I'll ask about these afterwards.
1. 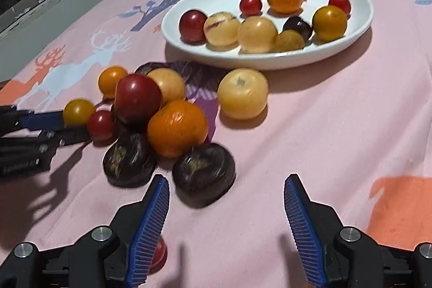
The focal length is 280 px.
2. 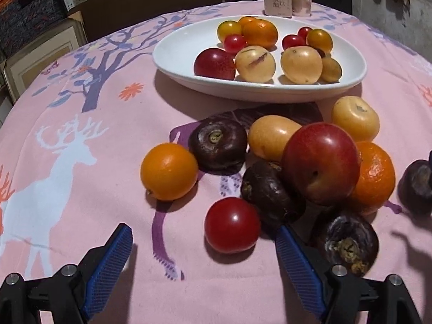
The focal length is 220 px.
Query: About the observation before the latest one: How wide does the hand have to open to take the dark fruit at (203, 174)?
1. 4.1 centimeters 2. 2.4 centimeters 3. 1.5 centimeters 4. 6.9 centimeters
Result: 1
